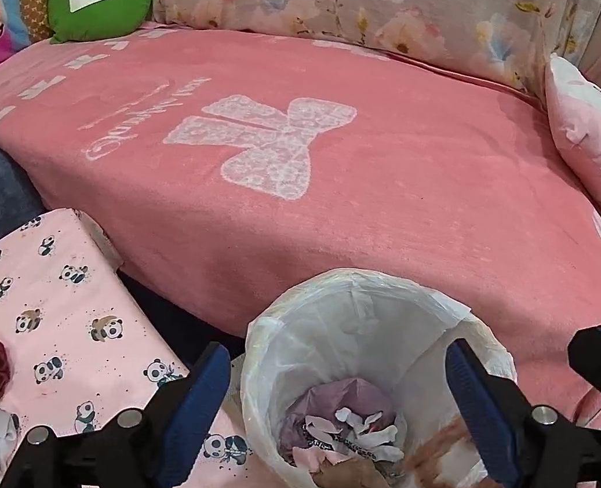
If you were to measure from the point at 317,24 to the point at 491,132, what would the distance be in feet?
1.79

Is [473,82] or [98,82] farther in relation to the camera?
[473,82]

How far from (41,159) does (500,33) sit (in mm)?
978

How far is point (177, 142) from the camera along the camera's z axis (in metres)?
0.43

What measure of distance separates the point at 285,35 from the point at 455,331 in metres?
0.88

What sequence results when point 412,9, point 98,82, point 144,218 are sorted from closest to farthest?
1. point 144,218
2. point 98,82
3. point 412,9

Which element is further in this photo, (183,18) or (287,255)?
(183,18)

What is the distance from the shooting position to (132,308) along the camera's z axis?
320 millimetres

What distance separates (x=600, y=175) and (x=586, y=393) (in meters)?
0.38

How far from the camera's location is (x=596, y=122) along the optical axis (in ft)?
1.38

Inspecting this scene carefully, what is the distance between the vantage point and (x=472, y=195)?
42.8cm

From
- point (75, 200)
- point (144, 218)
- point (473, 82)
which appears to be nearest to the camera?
point (144, 218)

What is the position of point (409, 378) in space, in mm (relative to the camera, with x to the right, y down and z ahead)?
(136, 172, 417)

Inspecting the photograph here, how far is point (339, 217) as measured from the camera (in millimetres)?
374

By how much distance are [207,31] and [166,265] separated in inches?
30.26

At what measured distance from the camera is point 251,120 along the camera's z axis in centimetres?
49.6

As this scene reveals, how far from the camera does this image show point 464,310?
1.073ft

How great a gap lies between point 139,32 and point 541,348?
1214mm

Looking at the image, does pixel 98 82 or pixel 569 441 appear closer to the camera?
pixel 569 441

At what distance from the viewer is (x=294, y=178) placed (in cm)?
40.7

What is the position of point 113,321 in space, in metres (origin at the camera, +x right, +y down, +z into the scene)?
(-0.180, 0.072, 0.303)

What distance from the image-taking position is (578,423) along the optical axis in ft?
1.08

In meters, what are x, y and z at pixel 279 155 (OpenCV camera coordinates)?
(-0.028, -0.111, 0.439)
